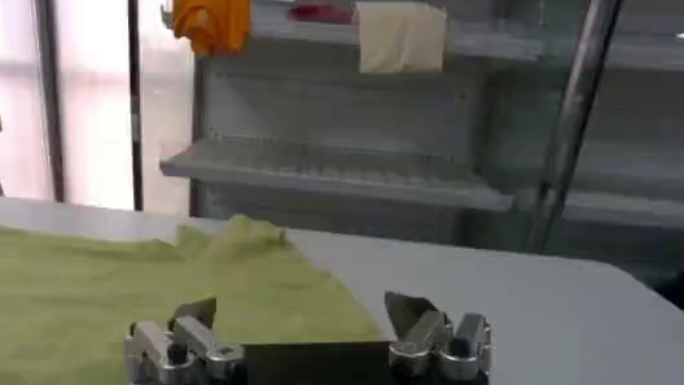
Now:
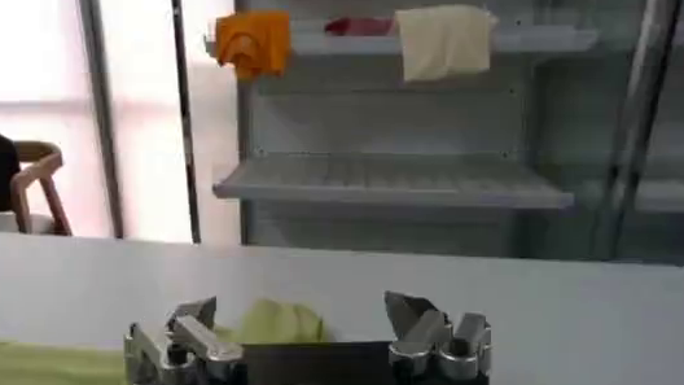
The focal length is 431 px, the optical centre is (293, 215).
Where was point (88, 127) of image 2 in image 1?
[32, 91]
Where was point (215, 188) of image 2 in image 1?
[163, 165]
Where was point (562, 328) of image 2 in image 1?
[482, 312]
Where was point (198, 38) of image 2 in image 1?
[158, 10]
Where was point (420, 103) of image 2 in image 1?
[375, 99]
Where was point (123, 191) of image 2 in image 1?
[66, 163]
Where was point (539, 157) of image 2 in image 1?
[482, 162]
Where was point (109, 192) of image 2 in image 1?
[51, 163]
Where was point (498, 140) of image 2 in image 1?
[446, 142]
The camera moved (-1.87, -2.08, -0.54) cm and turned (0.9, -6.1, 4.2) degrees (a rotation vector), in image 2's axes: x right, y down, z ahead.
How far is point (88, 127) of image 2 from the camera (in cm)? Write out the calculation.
Match in image 1: (32, 91)
Lens distortion: small
Without the rotation = (32, 91) rotated by (-0.9, 6.1, -4.2) degrees = (85, 122)
Parallax in y = 122 - 127 = -5 px, too small to triangulate
Estimated depth ~ 185.6 cm
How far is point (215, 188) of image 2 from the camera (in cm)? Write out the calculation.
Match in image 1: (163, 165)
Lens distortion: small
Without the rotation = (163, 165) rotated by (-0.9, 6.1, -4.2) degrees = (209, 181)
Parallax in y = 181 - 188 = -7 px, too small to triangulate
Estimated depth ~ 115.8 cm
